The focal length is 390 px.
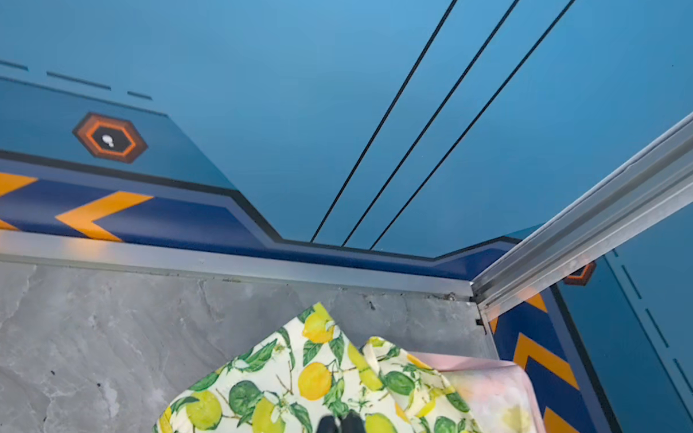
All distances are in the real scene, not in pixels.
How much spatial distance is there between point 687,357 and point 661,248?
0.300 feet

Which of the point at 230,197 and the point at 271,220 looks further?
the point at 271,220

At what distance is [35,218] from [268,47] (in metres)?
0.263

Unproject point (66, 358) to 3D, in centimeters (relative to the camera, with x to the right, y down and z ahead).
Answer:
(-21.1, 10.0, 28.8)

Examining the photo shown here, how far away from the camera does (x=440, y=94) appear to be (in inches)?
11.25

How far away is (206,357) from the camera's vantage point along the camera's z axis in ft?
1.079

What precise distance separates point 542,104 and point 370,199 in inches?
6.37

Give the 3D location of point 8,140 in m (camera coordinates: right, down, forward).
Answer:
(-0.238, -0.050, 0.268)

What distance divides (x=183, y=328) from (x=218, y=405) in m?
0.132

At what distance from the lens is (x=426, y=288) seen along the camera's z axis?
1.621 ft

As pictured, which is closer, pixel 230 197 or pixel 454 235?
pixel 230 197

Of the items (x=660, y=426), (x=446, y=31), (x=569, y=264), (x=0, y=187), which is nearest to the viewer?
(x=446, y=31)

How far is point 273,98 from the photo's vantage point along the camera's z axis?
269 millimetres

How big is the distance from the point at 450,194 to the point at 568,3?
0.180m

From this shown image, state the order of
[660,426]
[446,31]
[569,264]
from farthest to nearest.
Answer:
1. [569,264]
2. [660,426]
3. [446,31]

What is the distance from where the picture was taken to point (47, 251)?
1.078ft

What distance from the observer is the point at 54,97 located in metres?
0.247

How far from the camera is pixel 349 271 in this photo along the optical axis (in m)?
0.455

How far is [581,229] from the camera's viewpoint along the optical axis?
16.43 inches

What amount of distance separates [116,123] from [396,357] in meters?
0.254

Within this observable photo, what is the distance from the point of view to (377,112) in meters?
0.291

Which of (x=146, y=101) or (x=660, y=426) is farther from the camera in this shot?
(x=660, y=426)

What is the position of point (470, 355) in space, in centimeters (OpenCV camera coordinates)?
(14.1, 14.8, 44.5)
